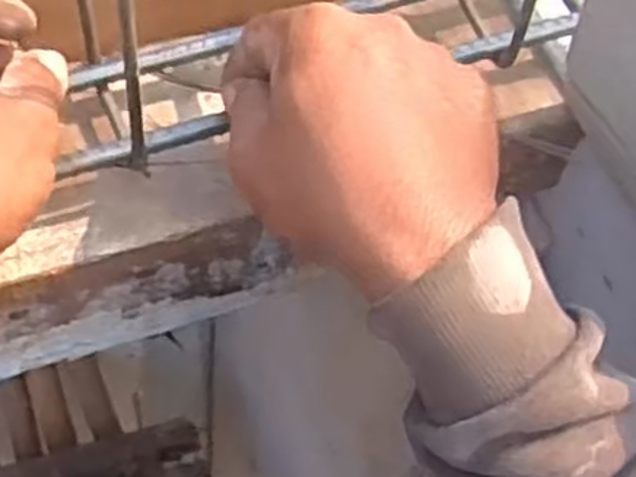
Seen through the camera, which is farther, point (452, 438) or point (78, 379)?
point (78, 379)

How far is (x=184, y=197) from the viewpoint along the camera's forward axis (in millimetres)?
442

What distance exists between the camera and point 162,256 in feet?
1.43

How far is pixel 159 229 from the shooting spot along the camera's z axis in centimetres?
43.2

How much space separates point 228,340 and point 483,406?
59.33 inches

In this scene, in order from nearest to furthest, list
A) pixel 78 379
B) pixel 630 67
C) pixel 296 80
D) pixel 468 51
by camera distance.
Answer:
pixel 296 80, pixel 630 67, pixel 468 51, pixel 78 379

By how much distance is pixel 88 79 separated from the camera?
17.31 inches

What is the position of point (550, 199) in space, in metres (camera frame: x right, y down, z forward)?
(0.127, -0.021, 0.537)

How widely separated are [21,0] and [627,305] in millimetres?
323

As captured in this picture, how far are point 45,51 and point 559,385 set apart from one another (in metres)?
0.26

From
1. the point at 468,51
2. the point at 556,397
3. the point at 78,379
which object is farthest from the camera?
the point at 78,379

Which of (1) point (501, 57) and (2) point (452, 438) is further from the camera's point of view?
(1) point (501, 57)

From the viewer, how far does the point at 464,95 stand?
1.205ft

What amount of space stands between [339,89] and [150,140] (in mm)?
118

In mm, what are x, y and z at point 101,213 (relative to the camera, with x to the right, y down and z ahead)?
(-98, -11, 433)

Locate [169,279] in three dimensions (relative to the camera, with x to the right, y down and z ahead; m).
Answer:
(-0.071, 0.020, 0.456)

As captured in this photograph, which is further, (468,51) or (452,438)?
(468,51)

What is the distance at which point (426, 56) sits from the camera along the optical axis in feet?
1.20

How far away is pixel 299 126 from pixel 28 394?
4.482 feet

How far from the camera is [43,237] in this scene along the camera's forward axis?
42.4 cm

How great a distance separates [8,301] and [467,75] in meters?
0.22

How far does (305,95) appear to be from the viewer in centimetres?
34.1

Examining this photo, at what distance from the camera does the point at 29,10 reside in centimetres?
42.4
